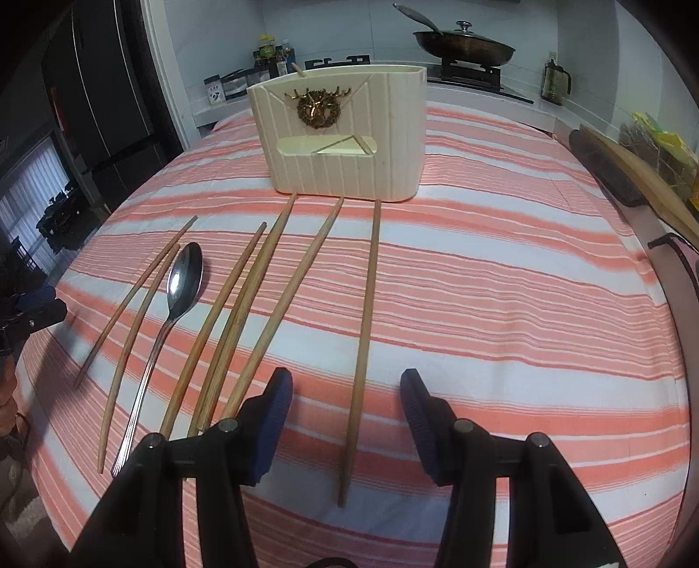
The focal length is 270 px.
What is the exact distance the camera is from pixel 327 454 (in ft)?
0.394

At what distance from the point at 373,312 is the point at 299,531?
0.135 meters

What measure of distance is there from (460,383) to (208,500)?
0.132 meters

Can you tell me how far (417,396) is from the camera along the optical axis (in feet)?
0.331

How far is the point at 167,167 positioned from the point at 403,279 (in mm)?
576

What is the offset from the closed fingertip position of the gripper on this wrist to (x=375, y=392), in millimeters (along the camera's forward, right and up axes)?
(9, 15, -12)

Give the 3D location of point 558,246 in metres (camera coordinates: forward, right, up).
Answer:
(0.184, 0.195, 0.051)

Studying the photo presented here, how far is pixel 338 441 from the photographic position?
0.124 metres

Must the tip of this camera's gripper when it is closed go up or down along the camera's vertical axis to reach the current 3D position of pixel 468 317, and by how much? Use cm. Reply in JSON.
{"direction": "up", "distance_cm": 2.6}

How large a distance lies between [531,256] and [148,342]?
1.054 feet

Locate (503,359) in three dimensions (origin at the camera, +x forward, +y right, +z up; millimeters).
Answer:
(138, 94, -34)

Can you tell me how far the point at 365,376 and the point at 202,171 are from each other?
0.416 meters

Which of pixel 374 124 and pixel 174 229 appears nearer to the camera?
pixel 374 124

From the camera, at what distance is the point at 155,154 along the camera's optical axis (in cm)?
69.0

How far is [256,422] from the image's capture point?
8.1 centimetres

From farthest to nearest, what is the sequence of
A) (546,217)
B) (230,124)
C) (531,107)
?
(230,124) → (531,107) → (546,217)

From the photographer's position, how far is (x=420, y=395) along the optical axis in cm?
10.0

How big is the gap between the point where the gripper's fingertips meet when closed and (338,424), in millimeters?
28

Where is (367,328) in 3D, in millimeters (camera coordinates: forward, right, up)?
(162, 13, -16)

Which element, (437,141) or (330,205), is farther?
(437,141)

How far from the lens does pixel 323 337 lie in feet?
0.529

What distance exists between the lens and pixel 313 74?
0.238m

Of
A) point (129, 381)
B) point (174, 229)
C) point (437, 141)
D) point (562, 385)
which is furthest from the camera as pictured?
point (437, 141)

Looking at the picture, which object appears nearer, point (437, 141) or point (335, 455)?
point (335, 455)

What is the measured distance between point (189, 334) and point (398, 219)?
0.192 m

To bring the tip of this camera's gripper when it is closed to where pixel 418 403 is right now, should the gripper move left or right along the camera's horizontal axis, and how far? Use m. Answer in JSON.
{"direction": "right", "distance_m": 0.027}

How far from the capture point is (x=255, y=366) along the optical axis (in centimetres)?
15.1
